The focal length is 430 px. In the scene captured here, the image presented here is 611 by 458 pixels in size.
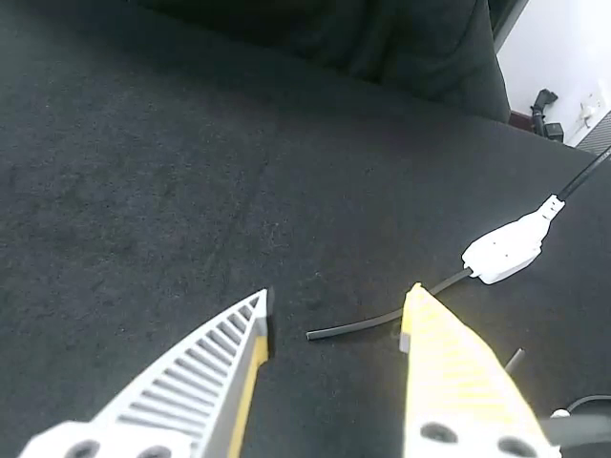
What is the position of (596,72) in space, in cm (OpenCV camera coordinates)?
(84.1, -42.1, 120.9)

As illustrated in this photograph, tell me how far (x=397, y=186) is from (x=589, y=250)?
159 mm

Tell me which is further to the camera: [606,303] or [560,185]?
[560,185]

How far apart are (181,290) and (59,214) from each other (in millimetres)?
94

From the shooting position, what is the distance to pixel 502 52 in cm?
139.6

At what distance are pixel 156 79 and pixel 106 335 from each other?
0.227 m

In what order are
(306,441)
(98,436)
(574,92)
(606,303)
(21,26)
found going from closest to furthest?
1. (98,436)
2. (306,441)
3. (606,303)
4. (21,26)
5. (574,92)

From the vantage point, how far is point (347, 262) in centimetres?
29.1

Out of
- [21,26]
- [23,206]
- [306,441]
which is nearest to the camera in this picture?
[306,441]

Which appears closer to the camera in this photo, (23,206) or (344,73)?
(23,206)

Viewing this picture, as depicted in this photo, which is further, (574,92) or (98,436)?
(574,92)

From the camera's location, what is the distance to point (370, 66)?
1.398ft

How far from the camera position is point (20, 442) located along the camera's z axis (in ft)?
0.646

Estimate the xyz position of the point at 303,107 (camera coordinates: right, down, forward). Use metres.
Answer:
(0.007, -0.103, 0.385)

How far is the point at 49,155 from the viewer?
299mm

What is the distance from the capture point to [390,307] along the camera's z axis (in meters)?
0.276

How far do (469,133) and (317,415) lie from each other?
302mm

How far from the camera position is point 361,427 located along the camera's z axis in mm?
228

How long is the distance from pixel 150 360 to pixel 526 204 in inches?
12.27

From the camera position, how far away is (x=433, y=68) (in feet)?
1.363

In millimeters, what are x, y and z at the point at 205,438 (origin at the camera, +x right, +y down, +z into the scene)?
(-15, 37, 75)

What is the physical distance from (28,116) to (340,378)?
28.4 centimetres

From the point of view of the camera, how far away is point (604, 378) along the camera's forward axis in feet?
0.898
